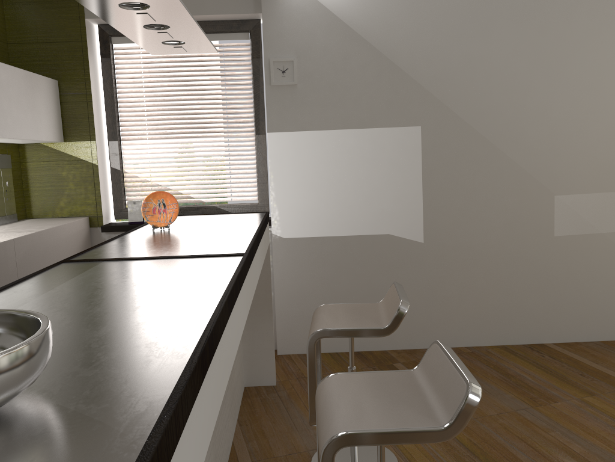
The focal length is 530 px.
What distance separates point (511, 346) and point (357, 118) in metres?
2.05

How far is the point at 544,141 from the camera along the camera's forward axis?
12.6 ft

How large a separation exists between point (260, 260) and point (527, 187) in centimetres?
232

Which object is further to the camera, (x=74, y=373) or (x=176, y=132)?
(x=176, y=132)

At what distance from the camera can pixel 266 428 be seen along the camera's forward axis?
9.59 ft

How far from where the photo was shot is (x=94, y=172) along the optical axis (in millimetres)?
3894

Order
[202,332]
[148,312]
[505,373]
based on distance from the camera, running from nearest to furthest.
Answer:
1. [202,332]
2. [148,312]
3. [505,373]

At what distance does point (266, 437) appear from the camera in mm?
2830

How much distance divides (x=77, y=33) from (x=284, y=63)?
148 centimetres

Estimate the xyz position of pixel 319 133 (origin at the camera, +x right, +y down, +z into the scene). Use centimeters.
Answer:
(9, -69, 378)

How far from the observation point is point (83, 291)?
1.43 metres

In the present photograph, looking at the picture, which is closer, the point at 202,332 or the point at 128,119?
the point at 202,332

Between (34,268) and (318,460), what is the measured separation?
213cm

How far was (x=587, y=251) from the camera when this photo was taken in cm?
395

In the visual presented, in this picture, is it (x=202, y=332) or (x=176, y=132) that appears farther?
(x=176, y=132)

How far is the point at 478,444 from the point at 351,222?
1733mm

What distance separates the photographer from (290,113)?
3.76 metres

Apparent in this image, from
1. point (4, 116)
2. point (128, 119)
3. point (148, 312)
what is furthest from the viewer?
point (128, 119)

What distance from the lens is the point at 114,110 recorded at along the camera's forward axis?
3.99 m

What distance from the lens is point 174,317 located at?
1159 mm

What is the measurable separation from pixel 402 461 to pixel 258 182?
2.28m

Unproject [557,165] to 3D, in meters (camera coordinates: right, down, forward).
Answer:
(1.81, -0.47, 3.85)

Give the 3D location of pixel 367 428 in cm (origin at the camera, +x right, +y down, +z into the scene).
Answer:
(16, 53, 143)
